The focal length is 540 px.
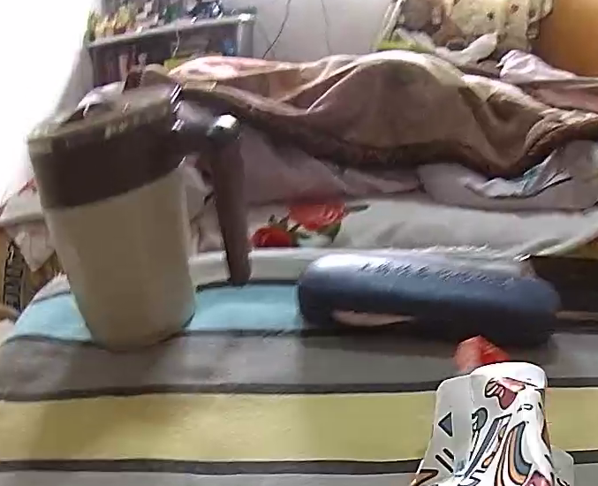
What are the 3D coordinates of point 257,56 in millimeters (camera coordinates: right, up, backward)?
(-257, 968, -2706)

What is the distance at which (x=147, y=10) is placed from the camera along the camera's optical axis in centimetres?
244.5

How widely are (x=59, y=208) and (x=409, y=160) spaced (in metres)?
0.619

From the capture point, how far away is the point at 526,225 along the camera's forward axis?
71.5 cm

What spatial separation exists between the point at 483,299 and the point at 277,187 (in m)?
0.517

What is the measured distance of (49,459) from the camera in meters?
0.230

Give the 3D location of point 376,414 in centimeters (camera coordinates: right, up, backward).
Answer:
(3.5, -7.9, -23.9)

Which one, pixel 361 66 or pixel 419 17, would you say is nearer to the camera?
pixel 361 66

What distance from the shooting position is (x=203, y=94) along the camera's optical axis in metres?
0.717

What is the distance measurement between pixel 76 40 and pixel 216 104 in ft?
6.170

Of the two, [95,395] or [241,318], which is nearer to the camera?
[95,395]

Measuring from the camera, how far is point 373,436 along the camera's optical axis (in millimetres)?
227

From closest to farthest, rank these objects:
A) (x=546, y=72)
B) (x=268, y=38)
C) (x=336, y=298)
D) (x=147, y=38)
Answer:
(x=336, y=298), (x=546, y=72), (x=147, y=38), (x=268, y=38)

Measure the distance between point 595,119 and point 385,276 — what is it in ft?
2.150

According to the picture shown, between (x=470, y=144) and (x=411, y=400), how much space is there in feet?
2.171

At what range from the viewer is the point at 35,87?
1.897m

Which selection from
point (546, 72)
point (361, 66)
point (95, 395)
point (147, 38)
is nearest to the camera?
point (95, 395)

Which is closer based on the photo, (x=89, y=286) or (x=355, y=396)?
(x=355, y=396)

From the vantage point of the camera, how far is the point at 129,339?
30.6cm

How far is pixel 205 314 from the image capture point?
334mm

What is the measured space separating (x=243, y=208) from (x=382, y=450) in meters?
0.146

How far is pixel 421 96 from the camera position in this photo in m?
0.868

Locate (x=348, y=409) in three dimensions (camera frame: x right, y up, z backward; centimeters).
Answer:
(2.2, -7.7, -24.4)
